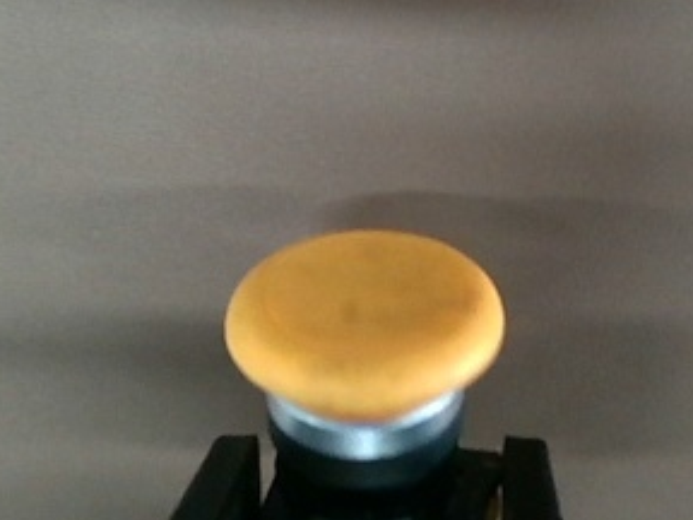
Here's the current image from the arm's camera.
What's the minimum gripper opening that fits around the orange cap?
Around 3.8 centimetres
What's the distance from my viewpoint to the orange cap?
Around 12.8 centimetres
